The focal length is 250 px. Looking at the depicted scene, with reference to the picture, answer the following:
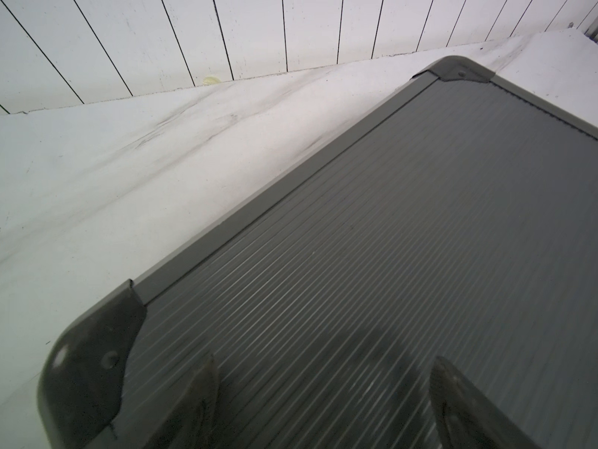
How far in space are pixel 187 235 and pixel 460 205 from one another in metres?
0.215

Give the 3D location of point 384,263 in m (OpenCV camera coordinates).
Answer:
(0.042, 0.018, 0.121)

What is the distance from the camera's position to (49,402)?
0.312 feet

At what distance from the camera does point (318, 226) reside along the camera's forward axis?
131 millimetres

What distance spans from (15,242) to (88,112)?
155 millimetres

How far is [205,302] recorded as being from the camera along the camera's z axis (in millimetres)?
114

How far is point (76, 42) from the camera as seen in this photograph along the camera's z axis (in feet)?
0.929

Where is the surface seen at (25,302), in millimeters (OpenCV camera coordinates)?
(-213, 57, 206)

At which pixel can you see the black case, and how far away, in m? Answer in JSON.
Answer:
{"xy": [411, 252], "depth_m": 0.124}

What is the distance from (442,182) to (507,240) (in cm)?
4.3

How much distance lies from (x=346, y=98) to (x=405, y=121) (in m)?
0.179

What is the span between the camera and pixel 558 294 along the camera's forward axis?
11.2cm

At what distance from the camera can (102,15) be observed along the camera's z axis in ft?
0.891

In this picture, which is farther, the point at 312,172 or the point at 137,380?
the point at 312,172

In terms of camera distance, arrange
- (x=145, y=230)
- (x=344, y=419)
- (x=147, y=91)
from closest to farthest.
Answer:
(x=344, y=419)
(x=145, y=230)
(x=147, y=91)

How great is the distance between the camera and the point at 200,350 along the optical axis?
0.344ft

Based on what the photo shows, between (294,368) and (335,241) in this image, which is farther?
(335,241)

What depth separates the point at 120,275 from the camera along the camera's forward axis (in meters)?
0.216
